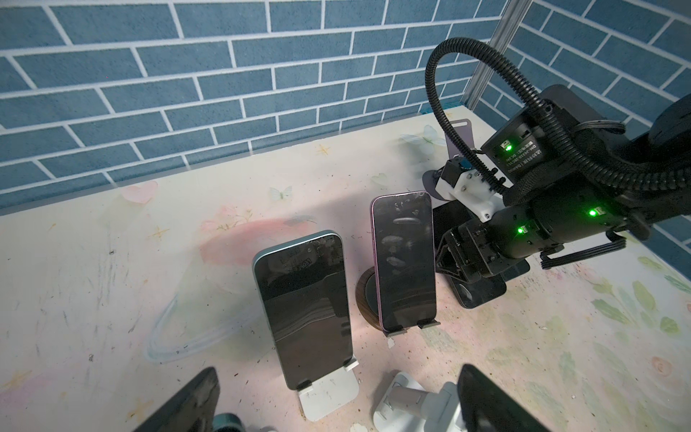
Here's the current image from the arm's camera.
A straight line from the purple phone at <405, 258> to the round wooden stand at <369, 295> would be 8.8 centimetres long.
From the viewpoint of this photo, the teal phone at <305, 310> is 20.0 centimetres away.
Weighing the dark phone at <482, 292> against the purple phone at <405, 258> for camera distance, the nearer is the purple phone.
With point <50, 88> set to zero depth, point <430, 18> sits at 16.1 centimetres.
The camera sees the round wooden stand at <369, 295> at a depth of 33.0 centimetres.
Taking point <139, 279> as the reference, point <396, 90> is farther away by 23.7 centimetres.
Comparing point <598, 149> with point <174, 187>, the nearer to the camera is point <598, 149>.
